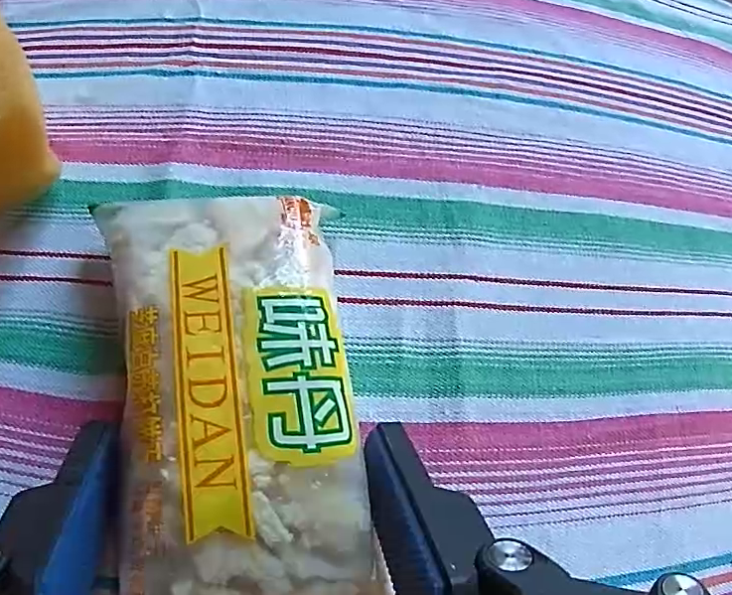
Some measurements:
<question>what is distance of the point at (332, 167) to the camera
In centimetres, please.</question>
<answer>16.5 centimetres.</answer>
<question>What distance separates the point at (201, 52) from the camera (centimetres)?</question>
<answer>18.2 centimetres.</answer>
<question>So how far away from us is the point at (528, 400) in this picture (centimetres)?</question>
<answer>13.9 centimetres.</answer>
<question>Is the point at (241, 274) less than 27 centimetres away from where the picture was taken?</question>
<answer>Yes.</answer>
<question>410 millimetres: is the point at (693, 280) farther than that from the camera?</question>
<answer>No.</answer>
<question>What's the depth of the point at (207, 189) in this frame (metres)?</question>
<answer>0.154 metres.</answer>
